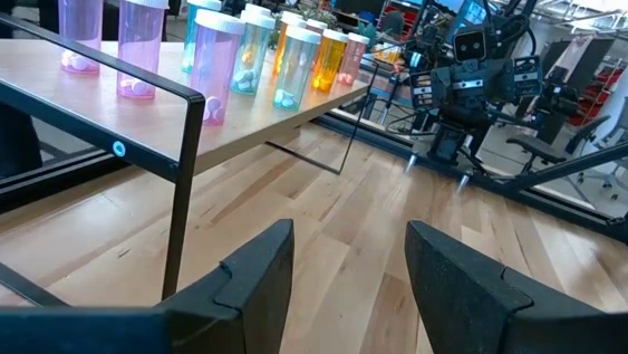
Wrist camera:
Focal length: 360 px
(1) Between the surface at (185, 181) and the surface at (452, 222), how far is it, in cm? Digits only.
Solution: 45.2
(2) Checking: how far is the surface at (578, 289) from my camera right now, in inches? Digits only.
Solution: 17.8
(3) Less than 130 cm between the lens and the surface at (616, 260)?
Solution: yes
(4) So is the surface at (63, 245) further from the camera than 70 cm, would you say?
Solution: no
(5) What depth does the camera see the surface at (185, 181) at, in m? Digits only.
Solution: 0.172
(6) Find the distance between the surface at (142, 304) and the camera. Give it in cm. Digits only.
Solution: 26.8
